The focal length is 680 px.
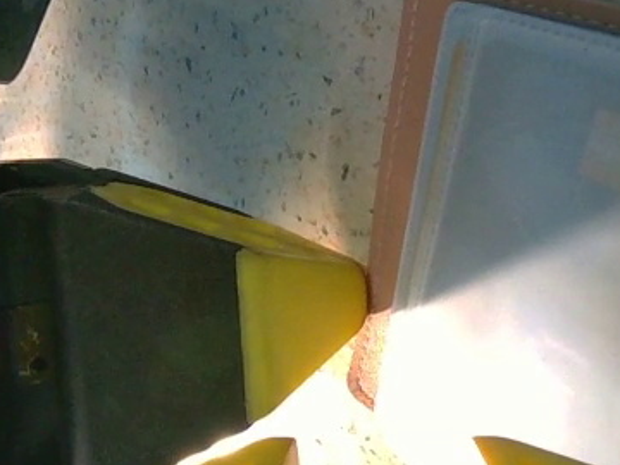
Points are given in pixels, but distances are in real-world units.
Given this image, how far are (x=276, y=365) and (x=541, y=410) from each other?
0.050 m

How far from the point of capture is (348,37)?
0.495ft

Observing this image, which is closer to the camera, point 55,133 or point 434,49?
point 434,49

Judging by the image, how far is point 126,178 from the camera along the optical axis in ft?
0.557

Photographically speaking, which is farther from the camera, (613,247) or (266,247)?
(266,247)

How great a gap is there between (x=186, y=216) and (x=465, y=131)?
6.1cm

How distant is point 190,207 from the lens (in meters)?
0.158

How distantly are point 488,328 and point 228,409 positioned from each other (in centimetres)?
5.2

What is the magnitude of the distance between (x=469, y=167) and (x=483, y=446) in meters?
0.052

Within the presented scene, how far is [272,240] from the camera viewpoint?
15.1 cm

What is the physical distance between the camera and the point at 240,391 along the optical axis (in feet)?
0.430

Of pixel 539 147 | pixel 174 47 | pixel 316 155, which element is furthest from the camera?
pixel 174 47

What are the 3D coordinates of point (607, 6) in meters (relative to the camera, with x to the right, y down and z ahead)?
(0.048, -0.036, 0.103)

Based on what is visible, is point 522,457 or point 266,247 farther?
point 266,247

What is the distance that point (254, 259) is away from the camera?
127 mm

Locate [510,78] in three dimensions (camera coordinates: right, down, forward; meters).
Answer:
(0.033, -0.025, 0.107)

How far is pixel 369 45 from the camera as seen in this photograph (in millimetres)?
146

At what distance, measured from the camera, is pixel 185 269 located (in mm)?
126

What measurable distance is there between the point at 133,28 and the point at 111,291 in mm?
132

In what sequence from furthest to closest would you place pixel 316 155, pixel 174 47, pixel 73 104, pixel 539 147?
1. pixel 73 104
2. pixel 174 47
3. pixel 316 155
4. pixel 539 147

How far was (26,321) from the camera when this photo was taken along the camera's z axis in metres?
0.128

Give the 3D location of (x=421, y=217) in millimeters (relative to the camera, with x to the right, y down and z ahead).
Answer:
(22, -3, 131)
